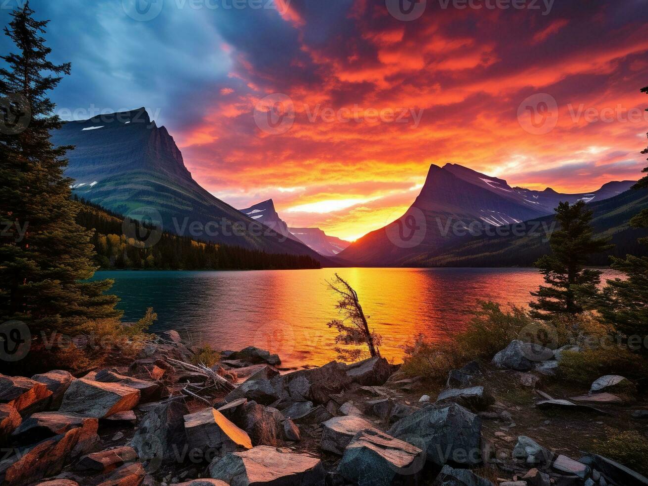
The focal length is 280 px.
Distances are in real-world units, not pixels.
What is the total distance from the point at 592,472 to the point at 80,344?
71.7 feet

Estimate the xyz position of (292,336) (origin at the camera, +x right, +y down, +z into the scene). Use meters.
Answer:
(-3.90, 11.10, 33.16)

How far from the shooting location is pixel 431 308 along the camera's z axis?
54531 mm

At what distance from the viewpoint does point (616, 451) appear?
6156mm

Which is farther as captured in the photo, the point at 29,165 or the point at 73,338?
the point at 73,338

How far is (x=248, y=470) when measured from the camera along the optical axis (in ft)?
16.9

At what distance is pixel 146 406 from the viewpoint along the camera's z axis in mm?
9112

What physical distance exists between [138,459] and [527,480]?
328 inches

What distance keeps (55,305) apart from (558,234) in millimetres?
34944

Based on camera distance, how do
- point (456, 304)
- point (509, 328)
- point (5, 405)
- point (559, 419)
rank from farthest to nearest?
point (456, 304)
point (509, 328)
point (559, 419)
point (5, 405)

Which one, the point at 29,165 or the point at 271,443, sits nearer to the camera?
the point at 271,443

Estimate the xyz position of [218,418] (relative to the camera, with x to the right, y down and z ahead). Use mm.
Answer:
(-2666, 4394, 6913)

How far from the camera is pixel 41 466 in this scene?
557cm

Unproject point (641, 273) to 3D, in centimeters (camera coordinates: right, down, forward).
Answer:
(1079, 104, 1036)

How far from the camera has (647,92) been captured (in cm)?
1073

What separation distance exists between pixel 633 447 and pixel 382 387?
27.5 ft

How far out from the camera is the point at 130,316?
3790cm

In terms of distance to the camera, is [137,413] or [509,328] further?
[509,328]

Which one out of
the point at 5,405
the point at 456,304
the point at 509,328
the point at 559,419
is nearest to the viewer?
the point at 5,405

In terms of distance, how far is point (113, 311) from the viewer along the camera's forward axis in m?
13.7

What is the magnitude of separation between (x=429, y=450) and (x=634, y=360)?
347 inches

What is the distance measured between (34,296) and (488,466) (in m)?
17.3

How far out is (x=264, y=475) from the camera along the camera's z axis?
5.11 meters
